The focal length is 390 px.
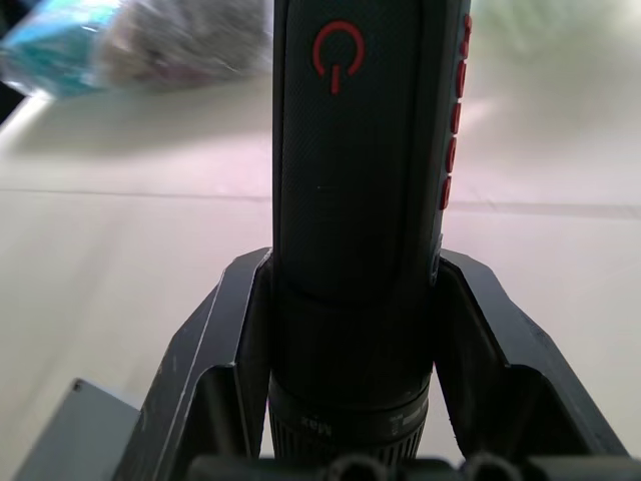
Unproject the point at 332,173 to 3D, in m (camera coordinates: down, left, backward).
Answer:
(-0.011, -0.002, -0.067)

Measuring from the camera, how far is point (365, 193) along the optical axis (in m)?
0.07

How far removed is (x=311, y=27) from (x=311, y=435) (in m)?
0.08

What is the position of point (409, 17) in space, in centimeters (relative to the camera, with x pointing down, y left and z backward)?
(-3.4, -1.4, -5.9)

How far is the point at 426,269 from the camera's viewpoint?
7.2 centimetres

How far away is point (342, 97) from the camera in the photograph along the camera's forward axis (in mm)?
63

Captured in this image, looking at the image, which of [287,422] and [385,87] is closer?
[385,87]

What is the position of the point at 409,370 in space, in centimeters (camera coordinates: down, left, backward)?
(2.6, -1.8, -7.7)

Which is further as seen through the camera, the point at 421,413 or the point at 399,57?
the point at 421,413

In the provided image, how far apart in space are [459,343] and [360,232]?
1.07 inches

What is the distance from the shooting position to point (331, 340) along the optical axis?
75 millimetres

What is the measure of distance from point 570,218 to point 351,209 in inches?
7.68

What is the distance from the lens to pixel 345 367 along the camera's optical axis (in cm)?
7.6

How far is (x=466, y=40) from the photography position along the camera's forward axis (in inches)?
2.51

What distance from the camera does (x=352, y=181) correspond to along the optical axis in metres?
0.07

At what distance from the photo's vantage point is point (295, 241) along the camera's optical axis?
2.89 inches

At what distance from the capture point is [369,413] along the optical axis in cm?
7.7

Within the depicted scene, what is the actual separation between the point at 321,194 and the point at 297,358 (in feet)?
0.11

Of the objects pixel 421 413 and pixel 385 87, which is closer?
pixel 385 87

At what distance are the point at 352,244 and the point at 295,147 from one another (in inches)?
0.77

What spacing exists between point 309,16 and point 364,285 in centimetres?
4.6
